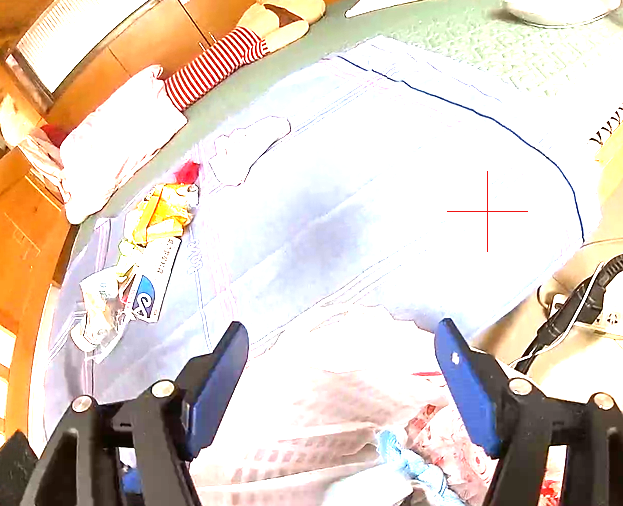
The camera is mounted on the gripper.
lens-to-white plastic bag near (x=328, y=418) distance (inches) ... 10.7
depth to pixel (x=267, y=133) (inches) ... 18.2
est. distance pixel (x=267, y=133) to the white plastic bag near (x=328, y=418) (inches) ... 15.8
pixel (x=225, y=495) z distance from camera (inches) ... 8.2
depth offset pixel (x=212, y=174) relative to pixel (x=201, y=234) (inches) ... 3.9
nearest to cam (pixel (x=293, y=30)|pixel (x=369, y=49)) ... pixel (x=369, y=49)
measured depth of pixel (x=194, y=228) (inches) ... 18.7
